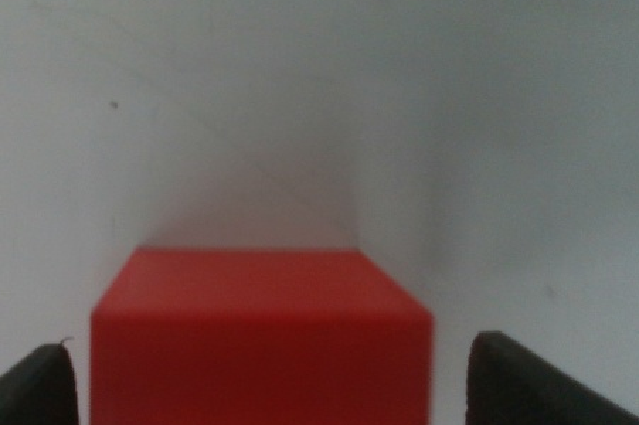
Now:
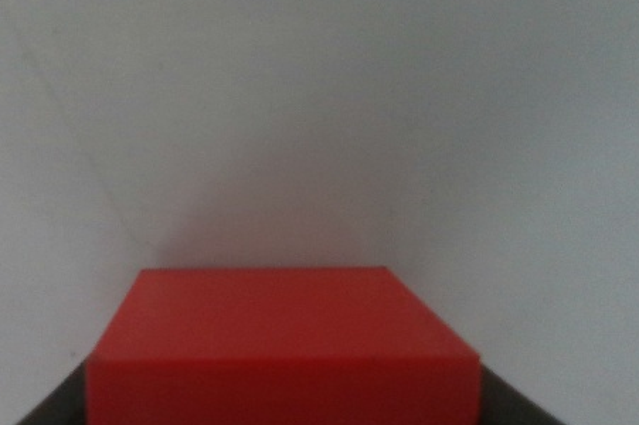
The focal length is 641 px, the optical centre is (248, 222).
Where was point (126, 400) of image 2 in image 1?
on the gripper
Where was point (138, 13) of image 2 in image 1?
out of view
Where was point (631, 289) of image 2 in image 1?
out of view
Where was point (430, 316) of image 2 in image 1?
moved
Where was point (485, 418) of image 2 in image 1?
on the gripper
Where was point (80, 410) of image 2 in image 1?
on the gripper
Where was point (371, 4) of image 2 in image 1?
out of view
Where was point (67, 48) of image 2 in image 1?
out of view
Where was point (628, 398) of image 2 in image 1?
out of view
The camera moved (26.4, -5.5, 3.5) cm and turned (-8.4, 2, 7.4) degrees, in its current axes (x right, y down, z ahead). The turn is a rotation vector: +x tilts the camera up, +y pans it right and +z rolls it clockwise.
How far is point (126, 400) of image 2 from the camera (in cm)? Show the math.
In image 1: it moves with the camera, so can't triangulate
Depth ≈ 9.1 cm
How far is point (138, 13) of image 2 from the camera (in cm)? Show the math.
In image 1: out of view, so can't triangulate
Depth ≈ 12.9 cm
